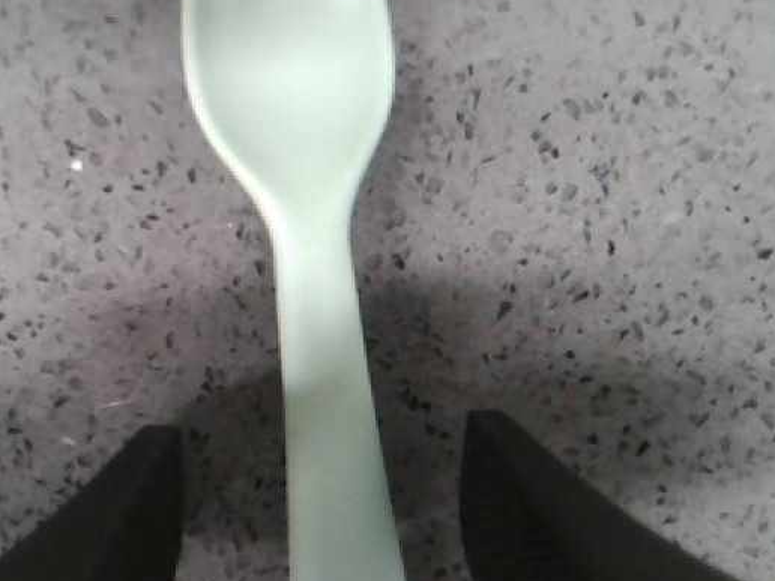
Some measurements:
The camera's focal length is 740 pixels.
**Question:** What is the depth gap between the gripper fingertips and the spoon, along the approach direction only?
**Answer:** 21 mm

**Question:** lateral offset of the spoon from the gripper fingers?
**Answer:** Left 5 mm

